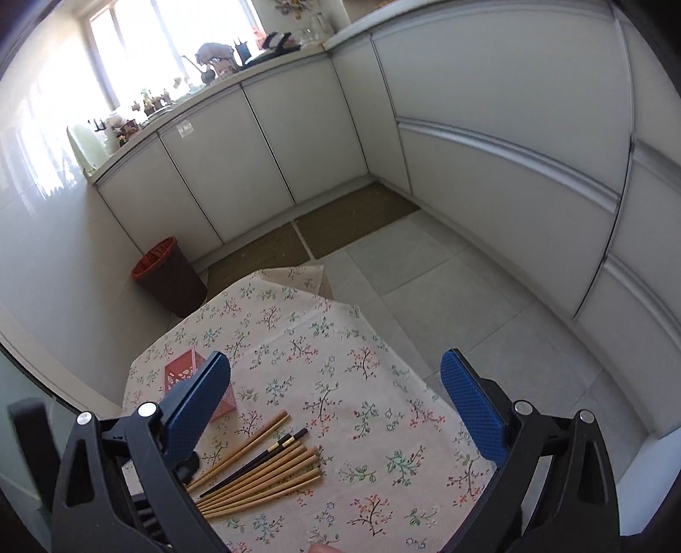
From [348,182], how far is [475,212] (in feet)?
2.490

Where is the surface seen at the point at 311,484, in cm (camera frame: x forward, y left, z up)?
(25.7, 3.1, -25.7)

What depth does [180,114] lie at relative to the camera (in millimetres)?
768

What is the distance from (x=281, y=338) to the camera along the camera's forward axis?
447 millimetres

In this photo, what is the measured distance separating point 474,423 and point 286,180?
3.962 ft

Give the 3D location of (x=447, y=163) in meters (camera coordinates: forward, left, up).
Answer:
(0.648, -0.317, 0.335)

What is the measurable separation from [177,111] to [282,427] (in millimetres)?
1135

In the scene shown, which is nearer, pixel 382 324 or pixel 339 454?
pixel 339 454

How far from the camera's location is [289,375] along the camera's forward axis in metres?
0.387

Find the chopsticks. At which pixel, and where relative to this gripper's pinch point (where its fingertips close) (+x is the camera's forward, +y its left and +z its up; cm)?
[264, 472], offset (14.7, 9.8, -22.3)

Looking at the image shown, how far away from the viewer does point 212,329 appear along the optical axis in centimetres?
50.9

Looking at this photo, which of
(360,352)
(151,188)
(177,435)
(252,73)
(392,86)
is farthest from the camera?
(151,188)

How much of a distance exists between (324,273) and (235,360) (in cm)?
31.7

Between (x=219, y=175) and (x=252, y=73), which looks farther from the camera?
(x=219, y=175)

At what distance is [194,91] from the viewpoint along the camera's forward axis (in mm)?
1115

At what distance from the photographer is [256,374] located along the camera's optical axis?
0.407 meters

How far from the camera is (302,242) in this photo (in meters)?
1.127

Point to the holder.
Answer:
[187,374]

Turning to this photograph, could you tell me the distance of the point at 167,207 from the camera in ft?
3.218
